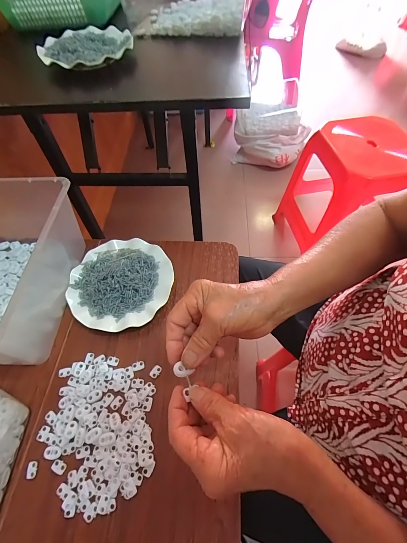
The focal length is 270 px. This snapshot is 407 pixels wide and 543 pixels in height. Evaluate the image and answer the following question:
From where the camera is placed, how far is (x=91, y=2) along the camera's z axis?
2.146 feet

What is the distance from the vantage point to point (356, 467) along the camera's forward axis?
25.2 centimetres

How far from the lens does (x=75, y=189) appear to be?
77.0cm

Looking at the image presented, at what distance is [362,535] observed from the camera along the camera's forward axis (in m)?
0.186

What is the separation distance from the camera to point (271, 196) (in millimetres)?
1494

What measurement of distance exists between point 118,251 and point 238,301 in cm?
34.5

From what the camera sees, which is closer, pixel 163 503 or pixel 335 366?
pixel 335 366

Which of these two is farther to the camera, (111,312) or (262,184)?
(262,184)

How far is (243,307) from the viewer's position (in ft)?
0.821

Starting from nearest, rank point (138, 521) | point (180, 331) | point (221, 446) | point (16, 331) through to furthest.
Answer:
point (221, 446) < point (180, 331) < point (138, 521) < point (16, 331)

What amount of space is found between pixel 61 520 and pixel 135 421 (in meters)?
0.128

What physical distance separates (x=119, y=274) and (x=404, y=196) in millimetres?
410

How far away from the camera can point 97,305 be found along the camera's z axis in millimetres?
467

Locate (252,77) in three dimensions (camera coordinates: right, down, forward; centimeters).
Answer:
(41.9, -165.9, 233.6)

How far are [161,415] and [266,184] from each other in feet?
4.368

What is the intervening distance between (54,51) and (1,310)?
19.89 inches

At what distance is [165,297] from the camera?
46.7cm

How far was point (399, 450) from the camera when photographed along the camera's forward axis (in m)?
0.227

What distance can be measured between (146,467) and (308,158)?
1006mm

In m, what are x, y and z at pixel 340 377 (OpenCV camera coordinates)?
(0.142, 0.109, 0.282)

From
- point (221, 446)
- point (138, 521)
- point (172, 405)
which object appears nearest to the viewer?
point (221, 446)

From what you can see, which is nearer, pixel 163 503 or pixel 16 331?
pixel 163 503

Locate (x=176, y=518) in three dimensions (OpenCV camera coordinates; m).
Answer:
(-0.033, 0.297, 0.329)
